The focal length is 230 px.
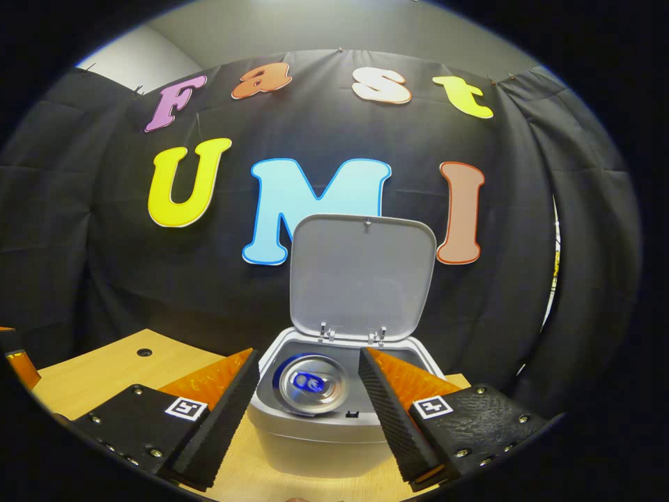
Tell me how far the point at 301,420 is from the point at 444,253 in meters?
0.503

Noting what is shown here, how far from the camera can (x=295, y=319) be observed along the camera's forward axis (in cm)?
30.8

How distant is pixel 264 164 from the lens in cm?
49.6

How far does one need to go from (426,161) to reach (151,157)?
2.809 feet

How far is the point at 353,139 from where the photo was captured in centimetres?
49.2

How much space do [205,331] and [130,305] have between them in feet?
1.209

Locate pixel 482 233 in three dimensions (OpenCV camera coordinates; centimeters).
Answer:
(41.1, -5.6, 51.1)

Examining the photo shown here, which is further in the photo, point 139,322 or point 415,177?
point 139,322

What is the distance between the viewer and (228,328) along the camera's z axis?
0.542 meters

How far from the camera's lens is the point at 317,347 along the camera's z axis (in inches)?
11.93

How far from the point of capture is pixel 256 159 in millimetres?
500

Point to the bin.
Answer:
(341, 435)

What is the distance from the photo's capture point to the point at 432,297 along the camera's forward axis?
1.736ft

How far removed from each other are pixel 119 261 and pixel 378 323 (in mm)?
869

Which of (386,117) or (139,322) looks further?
(139,322)

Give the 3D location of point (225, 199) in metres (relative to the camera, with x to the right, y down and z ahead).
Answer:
(-0.276, -0.153, 0.505)

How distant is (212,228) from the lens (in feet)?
1.677

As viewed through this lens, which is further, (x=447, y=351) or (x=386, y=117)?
(x=447, y=351)
